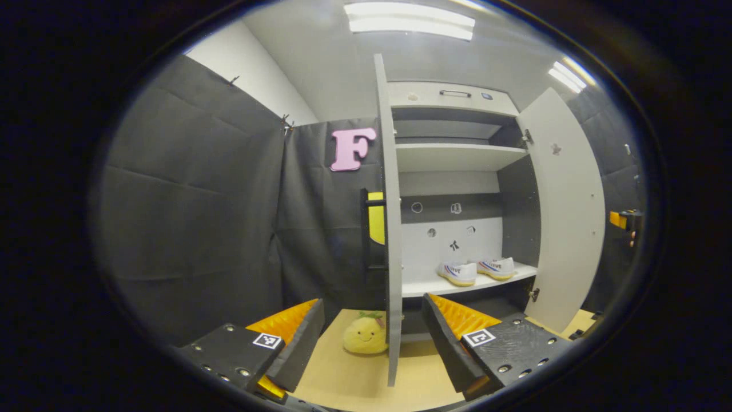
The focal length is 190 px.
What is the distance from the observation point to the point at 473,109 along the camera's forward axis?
47.3 cm

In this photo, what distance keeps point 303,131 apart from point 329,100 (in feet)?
5.826

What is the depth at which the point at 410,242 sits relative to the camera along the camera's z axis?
0.766m

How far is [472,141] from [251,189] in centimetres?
115.9

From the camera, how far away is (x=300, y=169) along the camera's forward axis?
1.081 meters

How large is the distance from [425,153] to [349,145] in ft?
2.228

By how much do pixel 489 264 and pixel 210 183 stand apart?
1.129 m

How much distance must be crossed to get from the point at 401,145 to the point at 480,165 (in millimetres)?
400

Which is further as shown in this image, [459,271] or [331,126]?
[331,126]

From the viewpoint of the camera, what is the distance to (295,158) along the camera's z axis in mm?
1090

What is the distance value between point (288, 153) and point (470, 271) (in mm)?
1230

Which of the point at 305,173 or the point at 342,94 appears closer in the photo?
the point at 305,173

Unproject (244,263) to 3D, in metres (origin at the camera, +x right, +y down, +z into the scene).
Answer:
(-0.605, 0.309, 0.725)

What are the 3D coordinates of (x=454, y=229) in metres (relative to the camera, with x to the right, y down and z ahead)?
(0.391, 0.106, 0.738)

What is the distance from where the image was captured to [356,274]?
0.993 meters

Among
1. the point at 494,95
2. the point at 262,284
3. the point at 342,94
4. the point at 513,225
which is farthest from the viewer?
the point at 342,94

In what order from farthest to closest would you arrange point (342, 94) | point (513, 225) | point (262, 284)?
point (342, 94), point (262, 284), point (513, 225)

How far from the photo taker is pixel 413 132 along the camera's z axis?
71.7cm

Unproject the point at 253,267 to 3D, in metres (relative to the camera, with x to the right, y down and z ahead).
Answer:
(-0.589, 0.347, 0.774)

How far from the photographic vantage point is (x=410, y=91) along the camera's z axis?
1.685 ft

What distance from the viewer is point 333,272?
99.5 centimetres

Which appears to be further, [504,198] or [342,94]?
[342,94]

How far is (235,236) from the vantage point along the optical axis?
703mm
